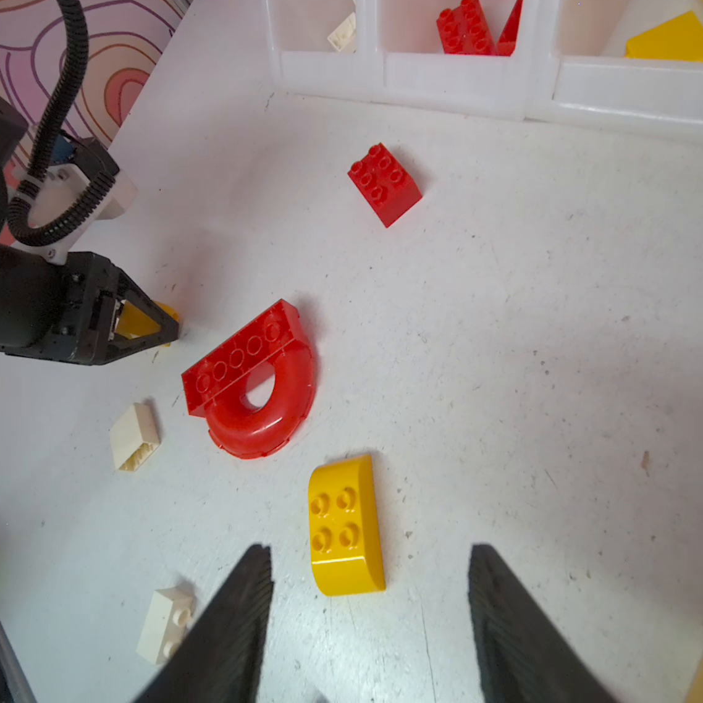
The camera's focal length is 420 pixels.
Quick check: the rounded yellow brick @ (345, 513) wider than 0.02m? Yes.
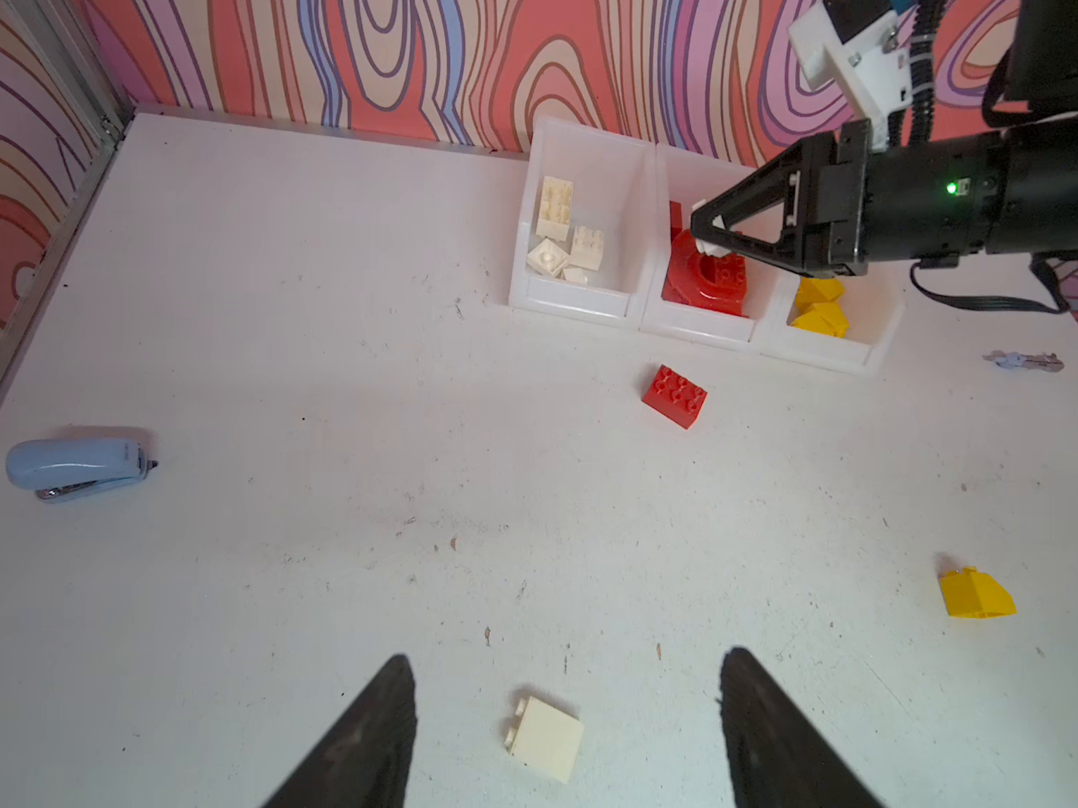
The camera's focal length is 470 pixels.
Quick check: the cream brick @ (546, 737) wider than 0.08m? No.
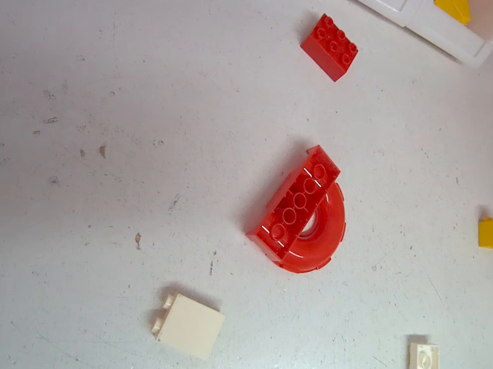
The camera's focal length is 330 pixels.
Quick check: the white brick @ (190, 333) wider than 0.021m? Yes.
